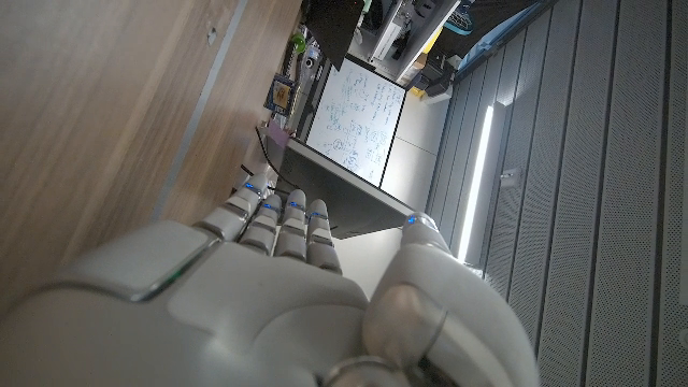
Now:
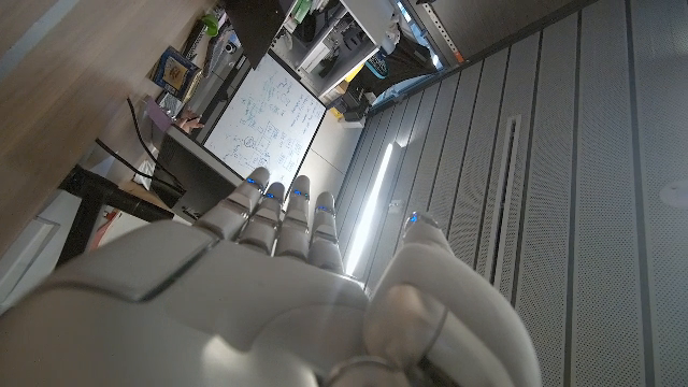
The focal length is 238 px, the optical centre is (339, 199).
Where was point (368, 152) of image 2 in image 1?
[461, 123]
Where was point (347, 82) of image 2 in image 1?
[426, 53]
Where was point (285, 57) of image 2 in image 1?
[357, 53]
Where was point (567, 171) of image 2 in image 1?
out of view
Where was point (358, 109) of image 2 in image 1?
[442, 79]
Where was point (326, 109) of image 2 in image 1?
[406, 90]
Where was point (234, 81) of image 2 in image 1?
[316, 92]
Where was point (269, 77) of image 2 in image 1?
[345, 78]
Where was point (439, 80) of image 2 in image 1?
[548, 6]
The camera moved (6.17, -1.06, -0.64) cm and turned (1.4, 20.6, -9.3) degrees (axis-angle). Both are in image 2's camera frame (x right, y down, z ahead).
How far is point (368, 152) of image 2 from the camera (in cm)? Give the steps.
Same point in image 1: (461, 123)
Lens distortion: small
With the camera's turn undone = (461, 123) rotated by (-1.4, -20.6, 9.3) degrees = (375, 149)
Disparity in x = 375 - 368 = 7 px, too small to triangulate
Estimated depth: about 255.0 cm
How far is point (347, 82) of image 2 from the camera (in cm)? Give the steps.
Same point in image 1: (426, 53)
Lens distortion: small, but non-square pixels can throw off triangulation
Estimated depth: about 220.3 cm
